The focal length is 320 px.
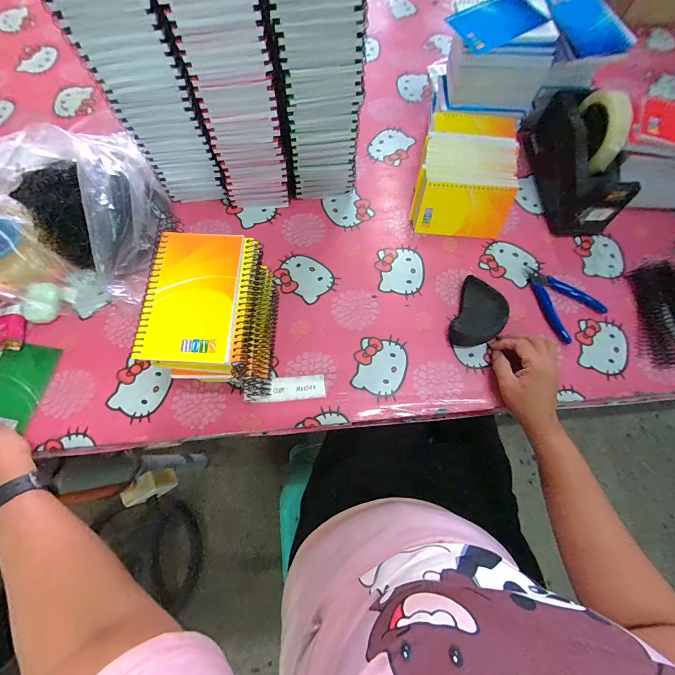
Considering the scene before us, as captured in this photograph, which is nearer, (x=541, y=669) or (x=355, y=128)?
(x=541, y=669)

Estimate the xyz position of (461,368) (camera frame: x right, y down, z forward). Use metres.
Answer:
(0.171, 0.043, 0.438)

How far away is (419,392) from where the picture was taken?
1.404ft

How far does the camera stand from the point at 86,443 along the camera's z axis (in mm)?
397

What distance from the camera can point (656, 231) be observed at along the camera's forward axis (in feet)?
1.81

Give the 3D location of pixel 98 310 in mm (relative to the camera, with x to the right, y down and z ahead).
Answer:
(-341, -39, 453)

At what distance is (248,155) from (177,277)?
24.0 centimetres

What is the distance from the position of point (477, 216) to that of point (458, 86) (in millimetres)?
203

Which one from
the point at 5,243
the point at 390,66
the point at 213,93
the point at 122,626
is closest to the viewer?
the point at 122,626

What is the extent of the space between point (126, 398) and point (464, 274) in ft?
1.66

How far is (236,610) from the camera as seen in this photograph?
1.02m

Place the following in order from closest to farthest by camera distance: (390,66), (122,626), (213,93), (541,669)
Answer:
(541,669), (122,626), (213,93), (390,66)

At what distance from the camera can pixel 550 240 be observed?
0.50 metres

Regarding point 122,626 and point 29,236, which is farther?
point 29,236

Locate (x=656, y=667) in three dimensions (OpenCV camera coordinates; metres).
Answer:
(0.192, 0.199, 0.191)

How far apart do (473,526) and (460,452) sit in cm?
16.5

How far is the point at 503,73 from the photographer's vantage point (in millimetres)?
477

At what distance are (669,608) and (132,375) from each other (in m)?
0.63

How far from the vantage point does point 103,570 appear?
277 mm

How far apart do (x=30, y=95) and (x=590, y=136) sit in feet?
3.13

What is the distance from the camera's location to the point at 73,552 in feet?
0.93

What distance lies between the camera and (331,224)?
51.1 centimetres

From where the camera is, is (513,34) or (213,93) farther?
(513,34)
